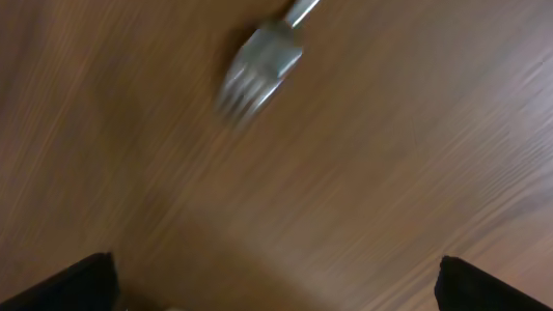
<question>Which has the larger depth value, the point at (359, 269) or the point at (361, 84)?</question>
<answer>the point at (359, 269)</answer>
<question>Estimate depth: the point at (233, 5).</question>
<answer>around 7.2 inches</answer>
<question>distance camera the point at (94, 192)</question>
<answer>around 9.2 inches</answer>
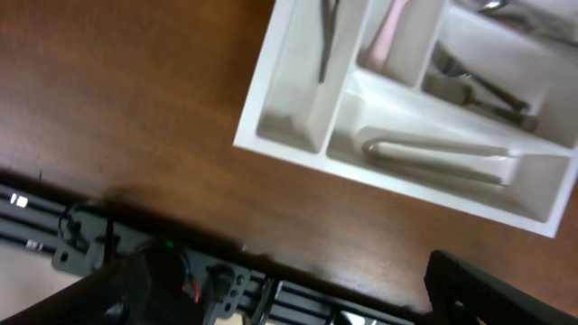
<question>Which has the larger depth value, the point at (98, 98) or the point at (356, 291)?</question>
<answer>the point at (356, 291)</answer>
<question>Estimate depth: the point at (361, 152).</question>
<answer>around 14.4 inches</answer>
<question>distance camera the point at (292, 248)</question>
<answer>around 14.6 inches</answer>
